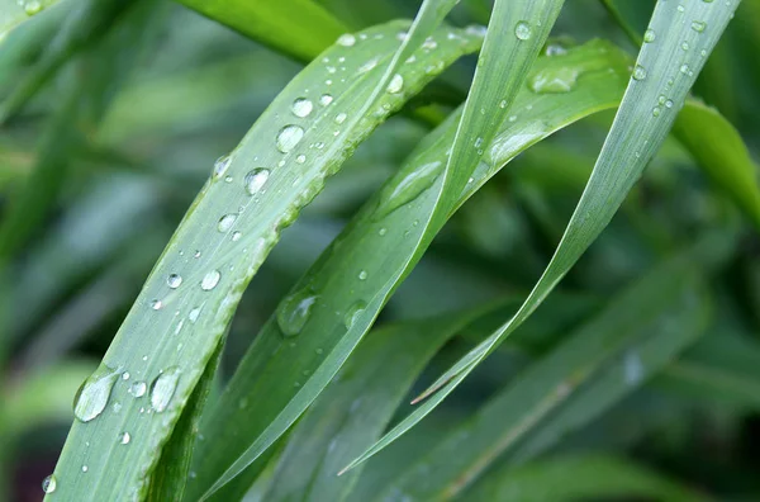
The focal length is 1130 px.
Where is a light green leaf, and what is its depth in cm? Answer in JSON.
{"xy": [571, 380], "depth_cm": 19.6}
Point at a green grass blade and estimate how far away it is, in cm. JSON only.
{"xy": [385, 257], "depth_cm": 13.3}
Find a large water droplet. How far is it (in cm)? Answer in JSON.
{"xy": [408, 188], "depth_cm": 13.8}
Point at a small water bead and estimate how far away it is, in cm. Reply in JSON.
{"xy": [94, 393], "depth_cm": 12.3}
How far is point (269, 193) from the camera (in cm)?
12.9
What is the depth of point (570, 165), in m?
0.231
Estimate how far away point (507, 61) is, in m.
0.126
